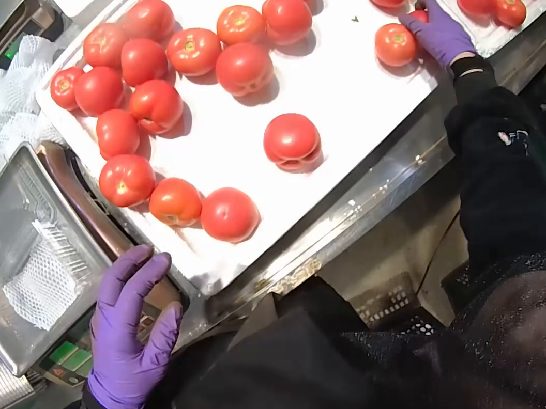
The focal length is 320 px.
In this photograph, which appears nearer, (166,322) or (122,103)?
(166,322)

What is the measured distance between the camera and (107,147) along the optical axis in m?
0.368

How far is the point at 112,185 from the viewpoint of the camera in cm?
35.5

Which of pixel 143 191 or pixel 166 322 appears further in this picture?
pixel 143 191

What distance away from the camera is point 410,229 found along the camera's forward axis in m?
1.239

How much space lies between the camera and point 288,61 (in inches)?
16.97

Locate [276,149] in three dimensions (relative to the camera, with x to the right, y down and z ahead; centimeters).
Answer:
(0.4, -6.5, 37.8)

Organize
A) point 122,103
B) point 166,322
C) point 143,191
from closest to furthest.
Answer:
1. point 166,322
2. point 143,191
3. point 122,103

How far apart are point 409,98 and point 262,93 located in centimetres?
20.9

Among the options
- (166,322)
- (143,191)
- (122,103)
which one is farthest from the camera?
(122,103)

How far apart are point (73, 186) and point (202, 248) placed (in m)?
0.218

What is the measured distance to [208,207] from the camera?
398 millimetres

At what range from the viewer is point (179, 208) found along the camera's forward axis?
37.5 centimetres

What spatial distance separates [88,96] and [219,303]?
369 mm

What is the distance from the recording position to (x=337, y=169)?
1.374 feet

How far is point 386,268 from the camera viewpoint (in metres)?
1.246

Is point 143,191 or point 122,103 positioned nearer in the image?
point 143,191

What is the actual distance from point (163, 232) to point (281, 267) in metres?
0.180

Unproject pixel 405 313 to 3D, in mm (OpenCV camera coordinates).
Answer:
(594, 474, 1267)

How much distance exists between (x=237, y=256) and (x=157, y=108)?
220 millimetres

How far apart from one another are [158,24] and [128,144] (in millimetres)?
175

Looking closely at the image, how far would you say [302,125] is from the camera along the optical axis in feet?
1.238

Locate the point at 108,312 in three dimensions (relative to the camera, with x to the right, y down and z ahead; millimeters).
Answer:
(-137, 89, 227)
